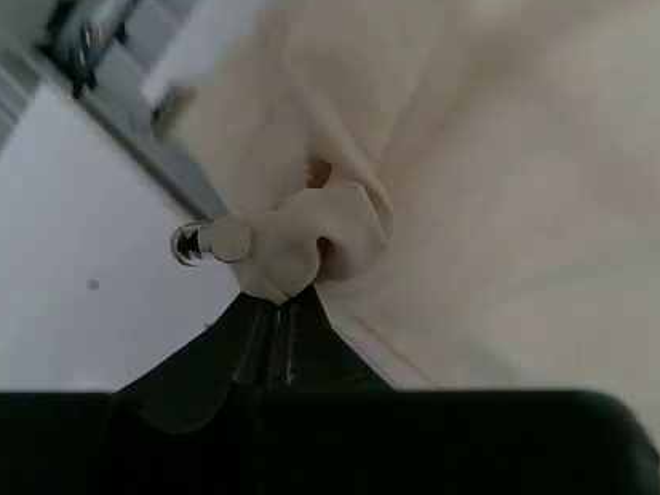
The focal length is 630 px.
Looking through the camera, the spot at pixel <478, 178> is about 22.7 centimetres away.
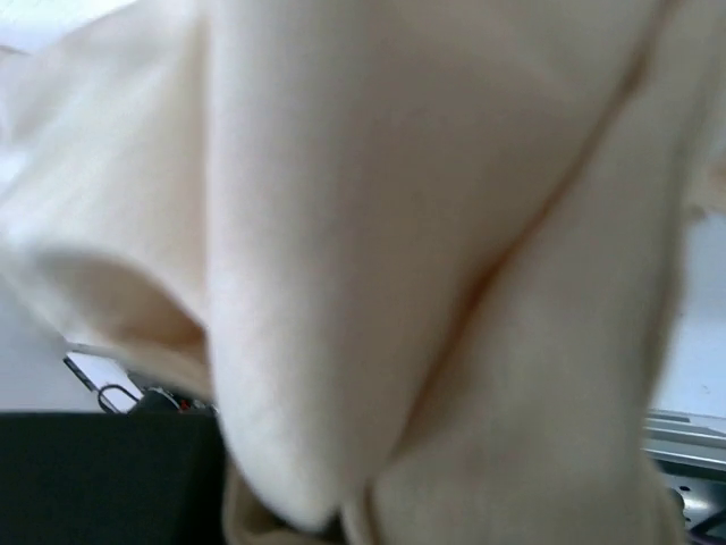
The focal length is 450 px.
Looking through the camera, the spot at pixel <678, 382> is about 27.6 centimetres away.
